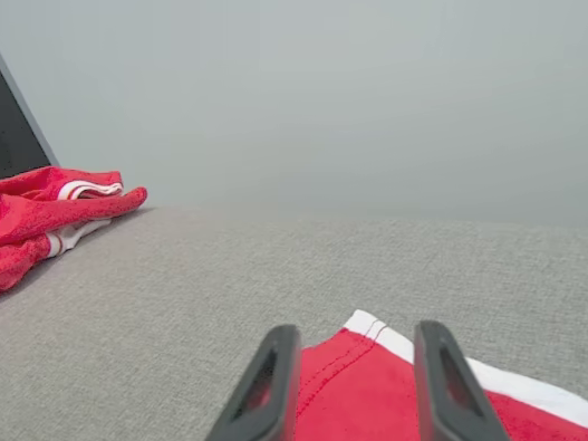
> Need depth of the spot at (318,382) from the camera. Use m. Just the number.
0.201
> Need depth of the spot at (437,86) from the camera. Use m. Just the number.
0.631
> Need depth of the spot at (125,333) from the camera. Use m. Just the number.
0.348
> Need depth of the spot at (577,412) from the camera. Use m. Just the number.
0.171
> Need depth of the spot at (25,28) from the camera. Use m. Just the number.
0.937
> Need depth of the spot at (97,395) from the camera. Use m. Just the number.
0.299
